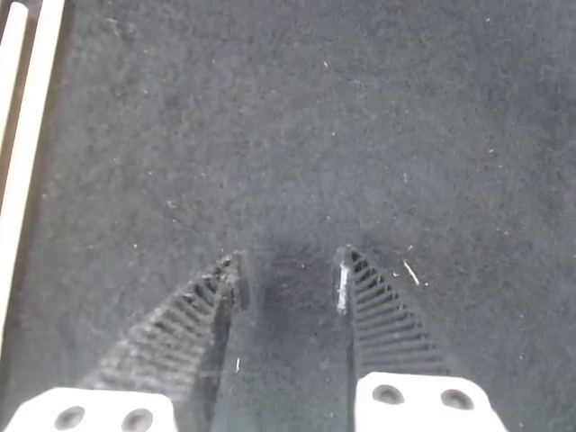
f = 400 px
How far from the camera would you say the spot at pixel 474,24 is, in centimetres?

14.1 centimetres

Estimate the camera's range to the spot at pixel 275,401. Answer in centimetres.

13.4 centimetres

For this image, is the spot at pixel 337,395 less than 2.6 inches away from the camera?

no

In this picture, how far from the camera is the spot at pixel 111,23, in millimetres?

135 millimetres

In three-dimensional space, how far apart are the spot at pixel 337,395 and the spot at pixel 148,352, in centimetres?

6.8 centimetres

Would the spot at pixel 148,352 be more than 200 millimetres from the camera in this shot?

no

